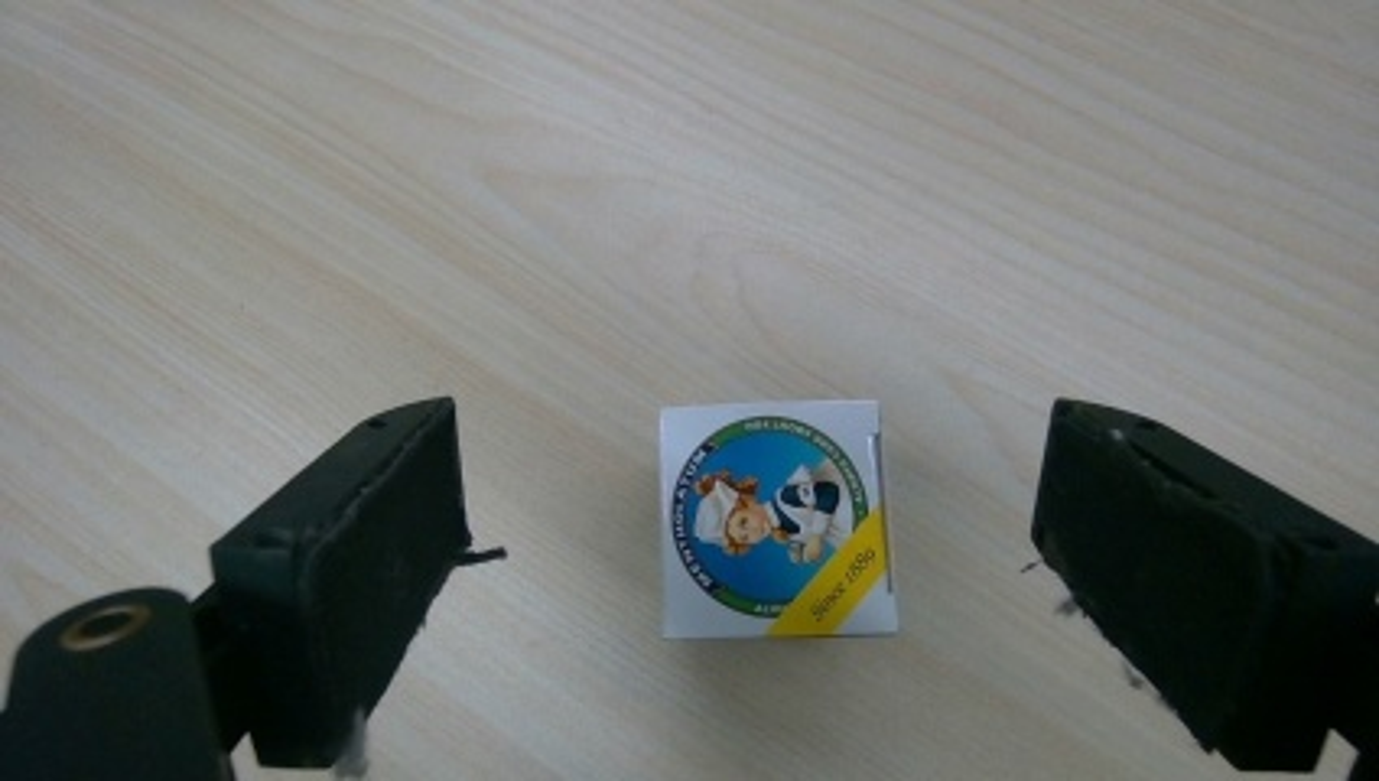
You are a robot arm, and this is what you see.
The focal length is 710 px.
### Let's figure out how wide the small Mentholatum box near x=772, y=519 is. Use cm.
4.2

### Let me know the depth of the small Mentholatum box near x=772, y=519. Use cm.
13.4

